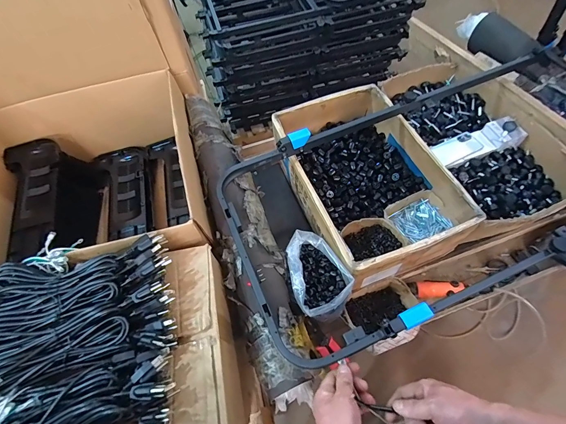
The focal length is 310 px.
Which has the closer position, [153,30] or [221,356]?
[221,356]

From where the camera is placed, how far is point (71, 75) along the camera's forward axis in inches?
34.44

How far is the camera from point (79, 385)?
1.626ft

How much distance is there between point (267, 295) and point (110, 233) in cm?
54.5

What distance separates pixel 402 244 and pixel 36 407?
2.556ft

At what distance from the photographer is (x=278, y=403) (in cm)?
56.9

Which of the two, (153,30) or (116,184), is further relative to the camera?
(116,184)

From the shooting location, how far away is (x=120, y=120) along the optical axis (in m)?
1.009

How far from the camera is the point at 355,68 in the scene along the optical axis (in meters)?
1.992

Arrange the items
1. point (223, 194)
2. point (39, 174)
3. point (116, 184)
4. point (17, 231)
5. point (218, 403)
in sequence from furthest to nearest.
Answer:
point (116, 184), point (39, 174), point (17, 231), point (223, 194), point (218, 403)

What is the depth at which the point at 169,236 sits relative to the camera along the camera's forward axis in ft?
2.063

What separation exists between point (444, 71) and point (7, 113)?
1.363 meters

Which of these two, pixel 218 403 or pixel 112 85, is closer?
pixel 218 403

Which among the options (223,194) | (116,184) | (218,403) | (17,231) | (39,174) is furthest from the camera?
(116,184)

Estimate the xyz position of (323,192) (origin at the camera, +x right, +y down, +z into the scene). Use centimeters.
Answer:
(11.8, -5.8, 91.2)

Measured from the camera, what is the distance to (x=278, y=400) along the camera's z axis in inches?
22.42

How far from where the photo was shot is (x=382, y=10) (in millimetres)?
1899

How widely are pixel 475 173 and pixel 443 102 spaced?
0.972 ft

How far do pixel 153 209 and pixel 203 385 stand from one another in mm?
563

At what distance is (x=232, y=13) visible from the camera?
1.856 m

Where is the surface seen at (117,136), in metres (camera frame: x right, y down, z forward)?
(-0.553, -0.253, 1.043)

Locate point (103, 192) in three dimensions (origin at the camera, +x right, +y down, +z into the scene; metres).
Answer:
(-0.581, -0.062, 1.013)

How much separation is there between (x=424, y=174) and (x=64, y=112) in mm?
1073
